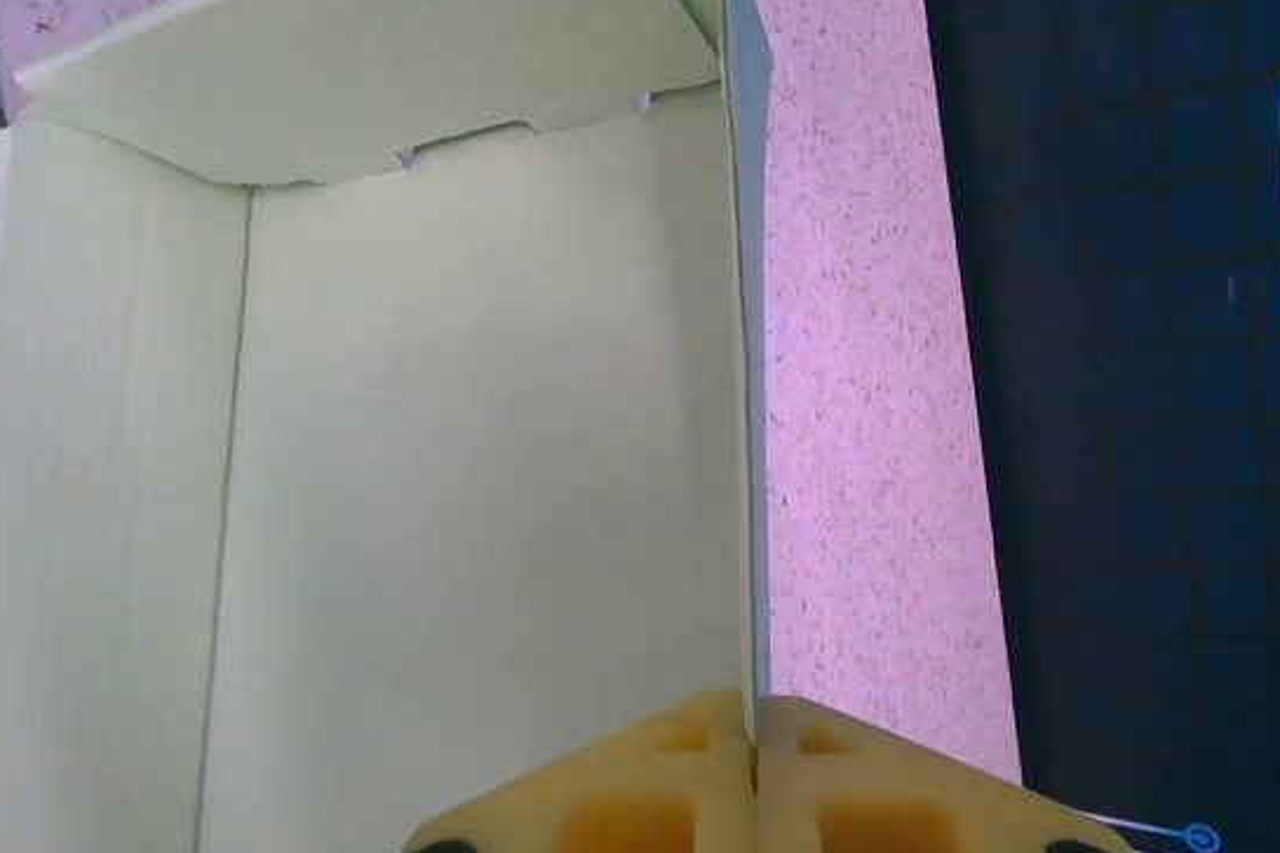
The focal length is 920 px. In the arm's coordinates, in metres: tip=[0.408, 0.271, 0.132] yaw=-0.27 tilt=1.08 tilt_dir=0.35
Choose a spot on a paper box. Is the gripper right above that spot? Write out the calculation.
Paper box: pixel (376, 501)
Spot straight below the gripper: (198, 635)
Error right in the picture ≈ 0.013 m
Error up in the picture ≈ 0.022 m
Picture right, in the arm's axes = (cos(yaw), sin(yaw)) = (cos(-0.27), sin(-0.27)) = (0.964, -0.267)
Picture up, in the arm's axes = (-sin(yaw), cos(yaw)) = (0.267, 0.964)
Move = error right × picture right + error up × picture up = 0.013 × (0.964, -0.267) + 0.022 × (0.267, 0.964) = (0.018, 0.018) m
New position = tip + move = (0.408, 0.271) + (0.018, 0.018) = (0.426, 0.289) m
Length of the move = √(0.018² + 0.018²) = 0.025 m
Lined up (within 0.02 m)? 0.025 ≥ 0.02, so no
